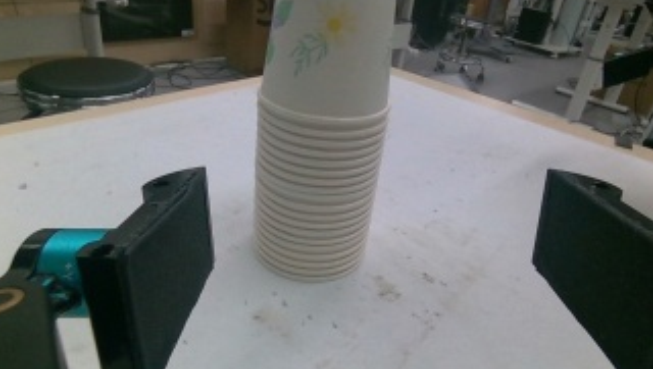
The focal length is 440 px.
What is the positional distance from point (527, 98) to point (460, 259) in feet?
9.872

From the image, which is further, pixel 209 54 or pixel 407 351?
pixel 209 54

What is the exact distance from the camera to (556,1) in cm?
456.5

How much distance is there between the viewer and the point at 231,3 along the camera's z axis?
258.3 centimetres

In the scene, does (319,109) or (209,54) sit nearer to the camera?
(319,109)

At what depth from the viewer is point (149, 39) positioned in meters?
2.611

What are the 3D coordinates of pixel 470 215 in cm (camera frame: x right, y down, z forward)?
(11.4, 2.4, 34.8)

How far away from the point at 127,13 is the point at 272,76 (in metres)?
2.655

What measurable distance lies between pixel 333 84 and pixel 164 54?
9.097 ft

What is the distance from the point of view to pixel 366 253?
11.43 inches

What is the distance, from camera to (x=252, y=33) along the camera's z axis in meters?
2.537

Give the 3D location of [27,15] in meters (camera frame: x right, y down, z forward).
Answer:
(-1.095, -0.621, 1.638)

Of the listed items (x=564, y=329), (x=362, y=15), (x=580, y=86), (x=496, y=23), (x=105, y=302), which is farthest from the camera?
(x=496, y=23)

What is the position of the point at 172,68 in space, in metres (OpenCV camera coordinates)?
(-0.918, -0.694, 2.663)

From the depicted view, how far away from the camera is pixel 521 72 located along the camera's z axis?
11.892ft

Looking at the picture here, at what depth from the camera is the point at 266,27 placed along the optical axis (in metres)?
2.572

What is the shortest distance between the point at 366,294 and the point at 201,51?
9.416 feet

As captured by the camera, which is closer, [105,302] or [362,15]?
[105,302]

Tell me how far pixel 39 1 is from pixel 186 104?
1717 mm

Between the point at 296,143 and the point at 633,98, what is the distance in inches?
135.06

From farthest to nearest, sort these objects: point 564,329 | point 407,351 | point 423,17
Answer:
point 423,17 → point 564,329 → point 407,351

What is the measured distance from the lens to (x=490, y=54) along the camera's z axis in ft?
13.456

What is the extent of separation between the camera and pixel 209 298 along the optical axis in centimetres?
24.1
